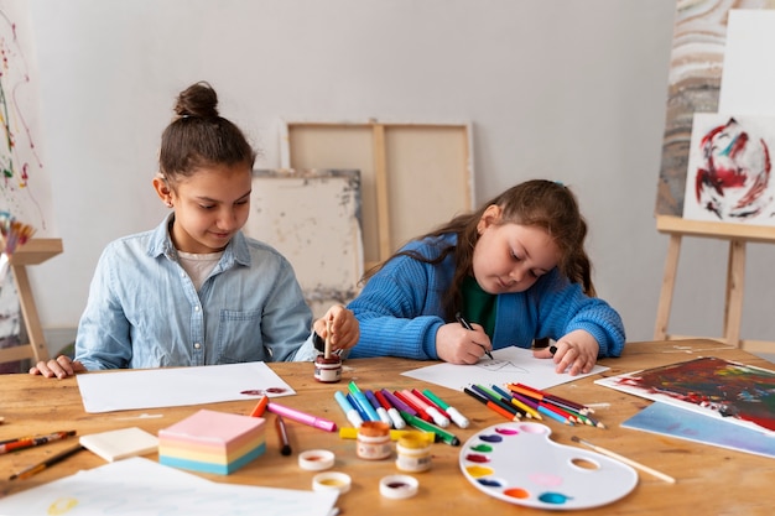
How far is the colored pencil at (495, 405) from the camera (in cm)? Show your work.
Edge pixels: (464, 388), (518, 420)
Actual size across the view ~ 9.0 cm
Size in pixels = sqrt((518 - 464)**2 + (420 - 388)**2) = 63 px
Focal length ~ 710 px
Distance = focal length * actual size / size in pixels = 710 * 9.0 / 63 = 101.4 cm
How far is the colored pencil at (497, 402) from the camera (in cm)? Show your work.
Edge pixels: (473, 385), (522, 416)
Actual size across the view ~ 8.4 cm
Size in pixels = sqrt((522 - 473)**2 + (416 - 385)**2) = 58 px
Distance = focal length * actual size / size in pixels = 710 * 8.4 / 58 = 102.8 cm
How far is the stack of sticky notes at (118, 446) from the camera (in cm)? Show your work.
Edge pixels: (87, 450), (157, 438)
Actual size across the view ~ 8.4 cm
Size in pixels = sqrt((157 - 87)**2 + (450 - 438)**2) = 71 px
Distance = focal length * actual size / size in pixels = 710 * 8.4 / 71 = 84.0 cm
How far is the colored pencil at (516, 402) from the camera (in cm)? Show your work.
Edge pixels: (494, 384), (540, 419)
Actual size across the view ~ 8.3 cm
Size in pixels = sqrt((540 - 494)**2 + (419 - 384)**2) = 58 px
Distance = focal length * actual size / size in pixels = 710 * 8.3 / 58 = 101.6 cm
